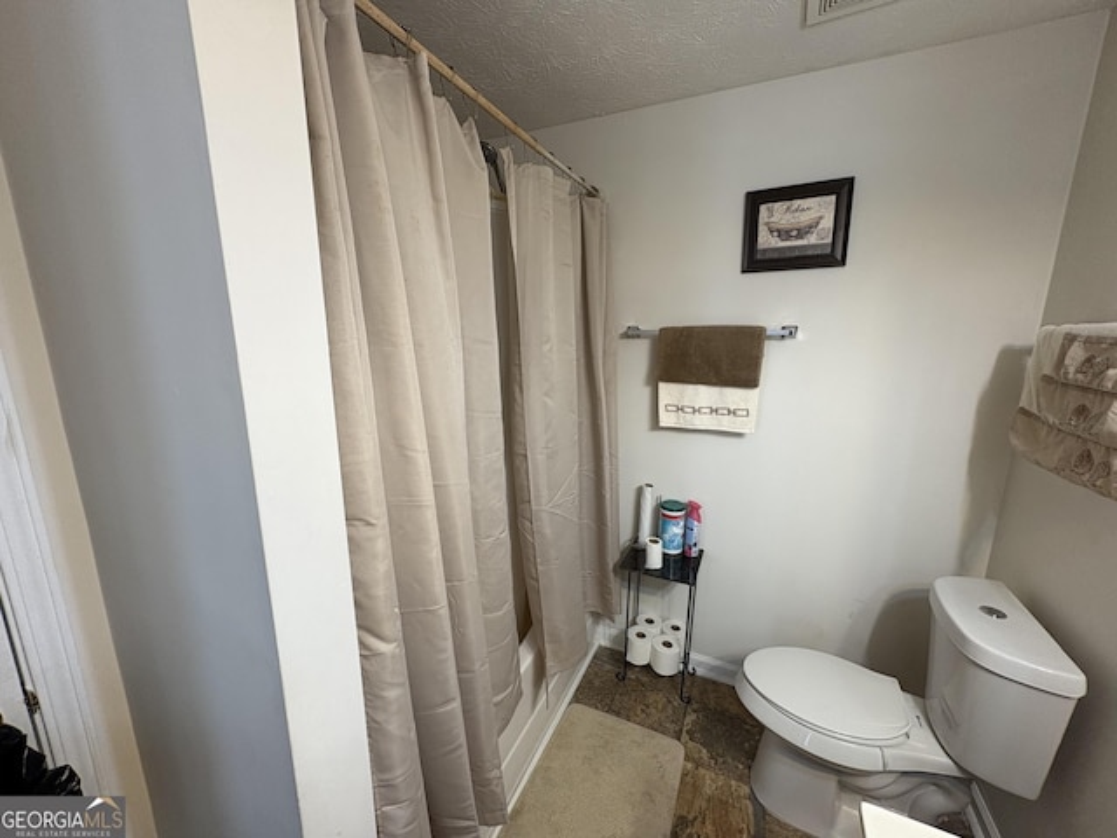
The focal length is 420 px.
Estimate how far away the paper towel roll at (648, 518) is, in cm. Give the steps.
Edge pixels: (647, 482), (643, 546)
Real span ≈ 27.7 cm
Apparent span = √((647 - 643)² + (546 - 482)²) = 64 px
Distance from the camera = focal length · real span / apparent span = 420 · 27.7 / 64 = 181.8 cm
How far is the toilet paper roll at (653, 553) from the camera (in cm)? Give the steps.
Edge pixels: (654, 536), (652, 571)
Real span ≈ 14.1 cm
Apparent span = √((654 - 652)² + (571 - 536)²) = 35 px
Distance from the camera = focal length · real span / apparent span = 420 · 14.1 / 35 = 169.2 cm
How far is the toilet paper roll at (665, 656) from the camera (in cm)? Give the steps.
Edge pixels: (665, 634), (665, 677)
Real span ≈ 18.4 cm
Apparent span = 677 - 634 = 43 px
Distance from the camera = focal length · real span / apparent span = 420 · 18.4 / 43 = 179.7 cm
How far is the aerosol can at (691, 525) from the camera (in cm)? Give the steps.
Edge pixels: (694, 501), (691, 557)
Real span ≈ 23.6 cm
Apparent span = √((694 - 691)² + (557 - 501)²) = 56 px
Distance from the camera = focal length · real span / apparent span = 420 · 23.6 / 56 = 177.0 cm
